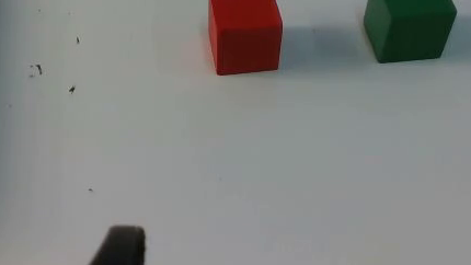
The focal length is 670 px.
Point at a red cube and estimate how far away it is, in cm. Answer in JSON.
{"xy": [244, 27], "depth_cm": 47.3}
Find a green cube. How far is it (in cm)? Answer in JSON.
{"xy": [410, 16], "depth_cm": 47.2}
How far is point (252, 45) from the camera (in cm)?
48.6
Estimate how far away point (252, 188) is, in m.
0.442
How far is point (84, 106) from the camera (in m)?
0.498
